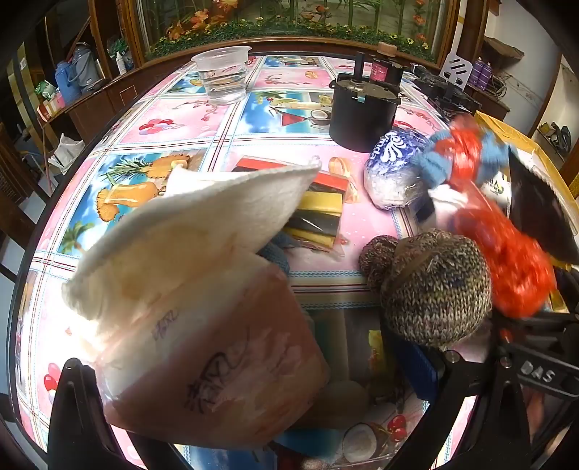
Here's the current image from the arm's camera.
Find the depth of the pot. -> 15.2 cm
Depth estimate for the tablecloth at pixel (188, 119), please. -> 22.6 cm
